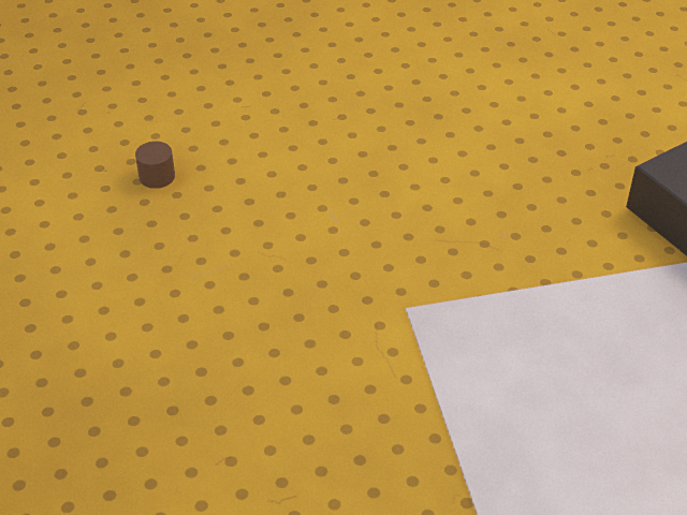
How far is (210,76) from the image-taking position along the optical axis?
2.084 feet

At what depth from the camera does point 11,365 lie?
19.36 inches

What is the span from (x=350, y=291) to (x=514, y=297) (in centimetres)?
7.3

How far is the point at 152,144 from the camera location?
1.871 feet

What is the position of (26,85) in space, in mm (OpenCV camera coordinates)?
(-170, -92, 630)

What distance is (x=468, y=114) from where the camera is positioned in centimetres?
61.2

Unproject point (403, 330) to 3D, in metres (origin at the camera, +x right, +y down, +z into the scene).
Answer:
(0.026, 0.032, 0.505)

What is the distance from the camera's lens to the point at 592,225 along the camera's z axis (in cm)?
55.2

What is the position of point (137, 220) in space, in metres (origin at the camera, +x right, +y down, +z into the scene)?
(-0.097, -0.017, 0.555)

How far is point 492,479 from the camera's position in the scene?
450mm

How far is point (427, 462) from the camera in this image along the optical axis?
1.499 ft

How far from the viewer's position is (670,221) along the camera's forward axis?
0.535 m

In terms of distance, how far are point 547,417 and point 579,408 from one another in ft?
0.046

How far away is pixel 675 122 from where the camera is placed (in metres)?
0.608
